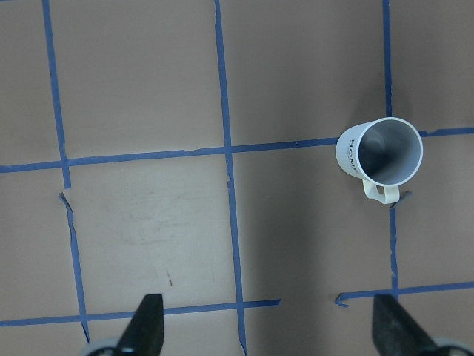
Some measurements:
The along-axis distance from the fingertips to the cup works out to 351 mm.
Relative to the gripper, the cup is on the right.
